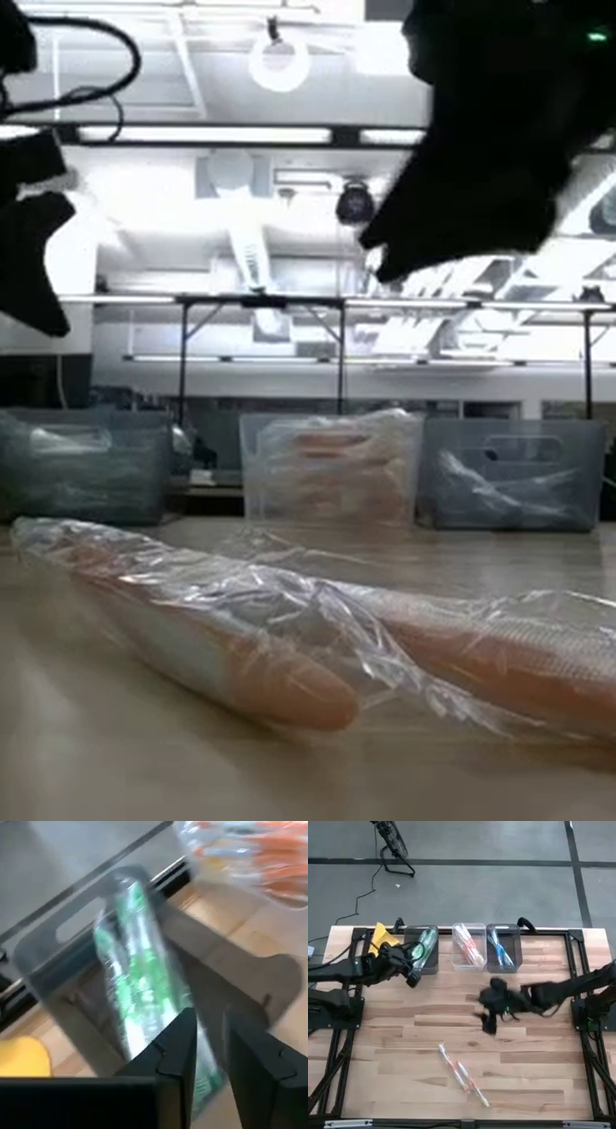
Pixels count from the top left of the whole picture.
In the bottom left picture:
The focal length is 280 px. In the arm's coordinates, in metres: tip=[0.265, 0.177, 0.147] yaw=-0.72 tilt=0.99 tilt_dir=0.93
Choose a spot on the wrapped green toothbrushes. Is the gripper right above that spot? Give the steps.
Wrapped green toothbrushes: pixel (144, 967)
Going straight down, the gripper lands at: (218, 1103)
Error right in the picture ≈ -0.052 m
Error up in the picture ≈ 0.090 m
Picture right, in the arm's axes = (cos(yaw), sin(yaw)) = (cos(-0.72), sin(-0.72)) = (0.752, -0.659)
Picture up, in the arm's axes = (-sin(yaw), cos(yaw)) = (0.659, 0.752)
Move = error right * picture right + error up * picture up = -0.052 * (0.752, -0.659) + 0.090 * (0.659, 0.752) = (0.020, 0.102) m
Goal = tip + move = (0.265, 0.177) + (0.020, 0.102) = (0.285, 0.279) m
Length of the move = sqrt(0.020^2 + 0.102^2) = 0.104 m
Lined up (within 0.02 m)? 0.104 >= 0.02, so no
